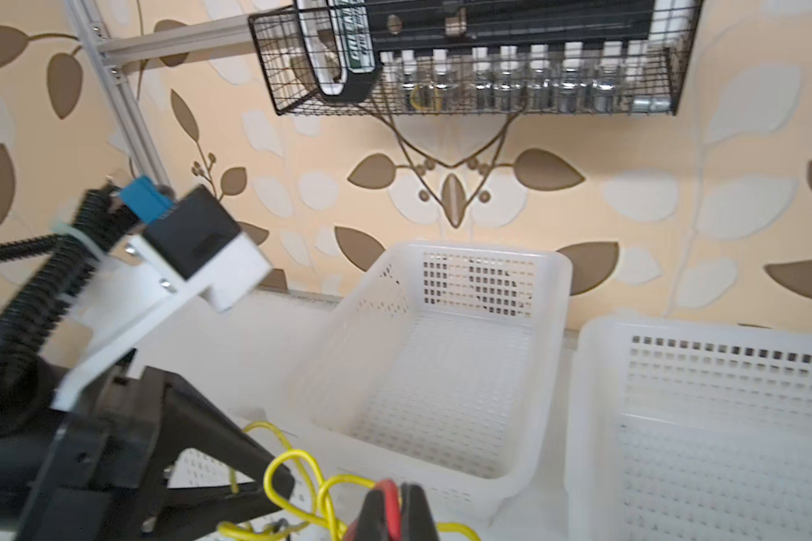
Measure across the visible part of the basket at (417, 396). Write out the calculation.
Real size ≈ 25.9 cm
Opposite edges: (316, 343), (551, 393)
Size in the image = √((551 - 316)² + (393 - 343)²) = 240 px
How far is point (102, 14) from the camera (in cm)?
68.9
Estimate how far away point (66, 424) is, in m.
0.13
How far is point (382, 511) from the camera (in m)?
0.08
